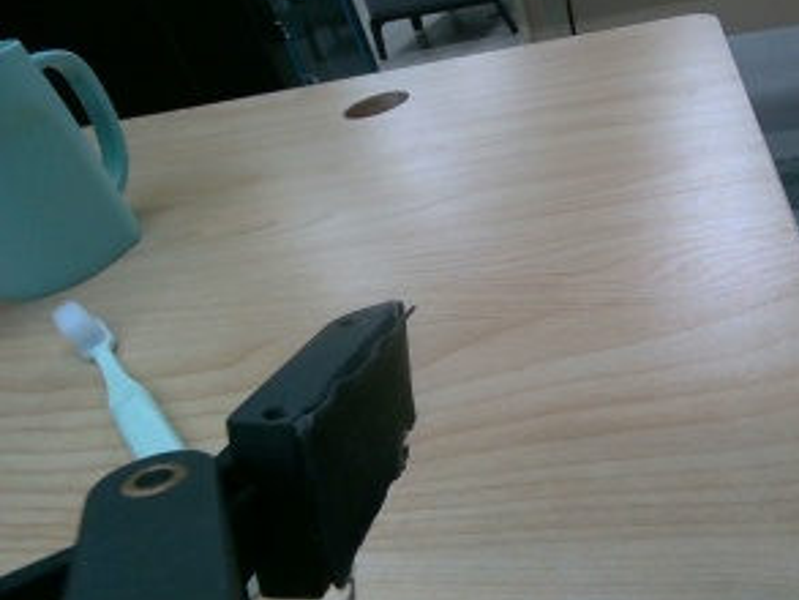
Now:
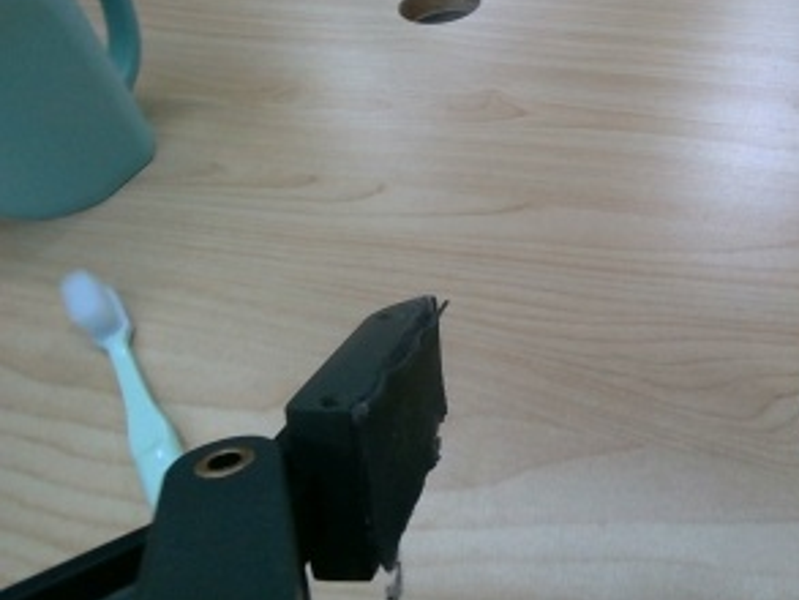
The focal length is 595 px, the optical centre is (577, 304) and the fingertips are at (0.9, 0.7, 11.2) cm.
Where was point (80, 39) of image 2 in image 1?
[76, 142]
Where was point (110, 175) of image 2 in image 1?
[100, 254]
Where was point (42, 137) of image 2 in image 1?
[43, 219]
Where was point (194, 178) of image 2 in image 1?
[174, 244]
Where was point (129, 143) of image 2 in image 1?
[118, 225]
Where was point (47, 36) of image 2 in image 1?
[50, 137]
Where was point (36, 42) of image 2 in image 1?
[41, 141]
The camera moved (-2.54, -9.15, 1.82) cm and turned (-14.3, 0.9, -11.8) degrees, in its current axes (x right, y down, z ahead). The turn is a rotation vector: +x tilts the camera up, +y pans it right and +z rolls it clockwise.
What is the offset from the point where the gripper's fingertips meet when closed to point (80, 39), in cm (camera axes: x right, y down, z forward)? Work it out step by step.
Same point in image 1: (76, 142)
Lens distortion: small
Corrected for the turn = (76, 142) rotated by (14.3, -0.9, 11.8) degrees = (57, -158)
Disparity in y = -158 − 39 = -197 px
Pixels from centre = -158 − 304 = -462 px
Depth = (focal length × move down − pixels from centre × move ahead) / disparity = (595 × (-9.15) − (-462) × 1.82) / (-197) = (-5444.25 − (-840.84)) / (-197) = -4603.41 / (-197) = 23.4 cm
Right of the camera ≈ -19.7 cm
Down from the camera ≈ -10.5 cm
Offset = (right, down, depth) − fingertips = (-19.7, -10.5, 23.4) − (0.9, 0.7, 11.2) = (-20.6, -11.2, 12.2) cm
Would the fingertips close on that exact spot? no
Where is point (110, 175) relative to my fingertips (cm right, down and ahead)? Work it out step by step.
Same point in image 1: (100, 254)
Lens distortion: small
Corrected for the turn = (100, 254) rotated by (14.3, -0.9, 11.8) degrees = (85, -13)
Disparity in y = -13 − 175 = -188 px
Pixels from centre = -13 − 304 = -317 px
Depth = (focal length × move down − pixels from centre × move ahead) / disparity = (595 × (-9.15) − (-317) × 1.82) / (-188) = (-5444.25 − (-576.94)) / (-188) = -4867.31 / (-188) = 25.9 cm
Right of the camera ≈ -20.6 cm
Down from the camera ≈ -5.7 cm
Offset = (right, down, depth) − fingertips = (-20.6, -5.7, 25.9) − (0.9, 0.7, 11.2) = (-21.5, -6.4, 14.7) cm
Would the fingertips close on that exact spot? no
